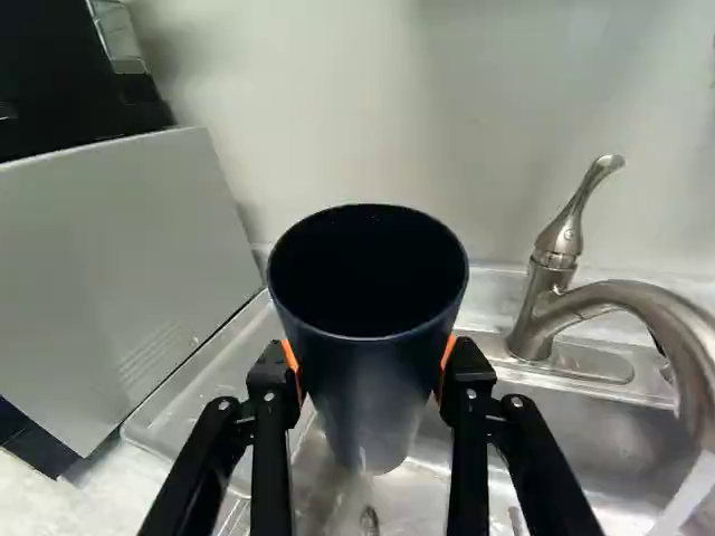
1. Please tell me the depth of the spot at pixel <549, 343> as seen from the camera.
The spot at pixel <549, 343> sits about 13.7 in away.
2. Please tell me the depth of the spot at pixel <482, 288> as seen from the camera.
The spot at pixel <482, 288> sits about 17.6 in away.
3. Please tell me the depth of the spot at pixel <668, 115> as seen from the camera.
The spot at pixel <668, 115> sits about 11.3 in away.
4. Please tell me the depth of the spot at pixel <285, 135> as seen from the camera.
The spot at pixel <285, 135> sits about 17.2 in away.
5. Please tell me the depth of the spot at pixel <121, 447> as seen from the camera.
The spot at pixel <121, 447> sits about 13.0 in away.
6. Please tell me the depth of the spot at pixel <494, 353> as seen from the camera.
The spot at pixel <494, 353> sits about 15.3 in away.
